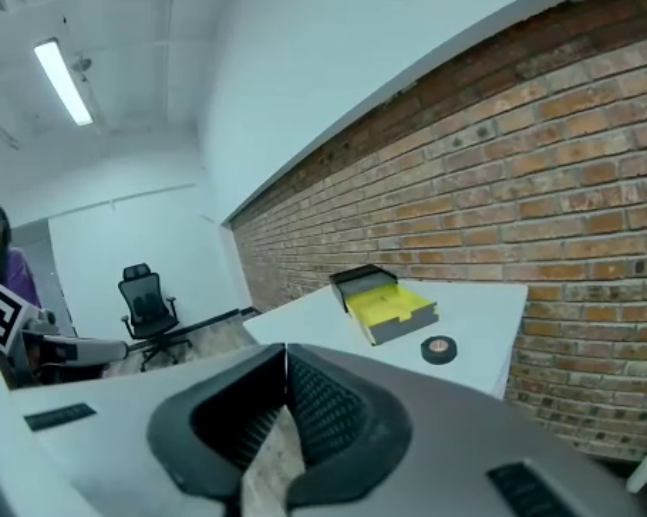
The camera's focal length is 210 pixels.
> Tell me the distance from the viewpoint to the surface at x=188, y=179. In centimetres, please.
~248.8 centimetres.
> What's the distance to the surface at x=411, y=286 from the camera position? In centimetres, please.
~81.3 centimetres.
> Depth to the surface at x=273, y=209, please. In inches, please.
~64.5 inches.
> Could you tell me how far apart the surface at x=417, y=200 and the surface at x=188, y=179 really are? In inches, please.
~115.9 inches.
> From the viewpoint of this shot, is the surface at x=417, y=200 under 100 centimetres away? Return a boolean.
True
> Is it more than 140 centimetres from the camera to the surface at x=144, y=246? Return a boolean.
True
